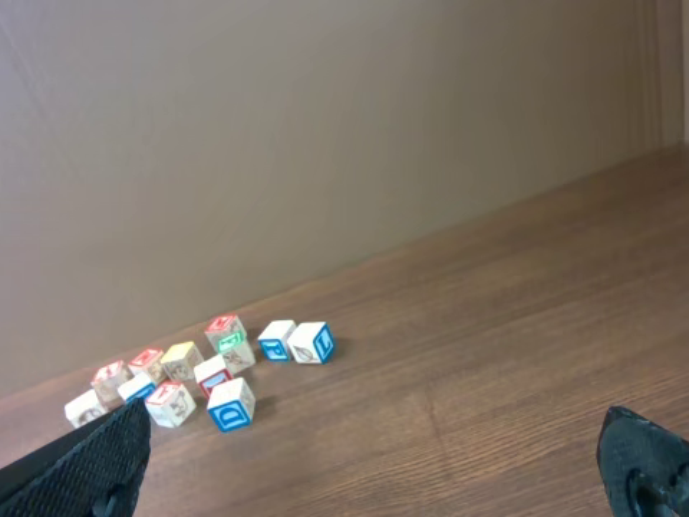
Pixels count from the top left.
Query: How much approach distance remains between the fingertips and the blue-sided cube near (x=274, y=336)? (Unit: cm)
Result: 32.7 cm
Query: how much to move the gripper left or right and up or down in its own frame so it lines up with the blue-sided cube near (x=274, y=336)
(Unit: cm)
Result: left: 10.4 cm, down: 20.0 cm
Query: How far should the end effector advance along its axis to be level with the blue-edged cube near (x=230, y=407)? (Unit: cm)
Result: 23.9 cm
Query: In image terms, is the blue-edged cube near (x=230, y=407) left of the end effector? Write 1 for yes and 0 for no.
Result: 1
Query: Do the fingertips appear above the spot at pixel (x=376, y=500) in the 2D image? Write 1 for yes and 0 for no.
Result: 1
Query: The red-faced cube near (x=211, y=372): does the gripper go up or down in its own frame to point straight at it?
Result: down
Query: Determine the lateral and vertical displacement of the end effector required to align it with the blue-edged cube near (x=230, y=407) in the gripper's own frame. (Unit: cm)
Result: left: 12.6 cm, down: 21.4 cm
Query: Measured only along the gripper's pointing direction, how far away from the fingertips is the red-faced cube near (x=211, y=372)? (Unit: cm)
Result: 29.0 cm
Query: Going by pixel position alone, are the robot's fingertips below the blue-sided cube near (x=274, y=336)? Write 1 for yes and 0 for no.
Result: 1
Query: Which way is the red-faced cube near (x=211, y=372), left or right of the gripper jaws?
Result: left
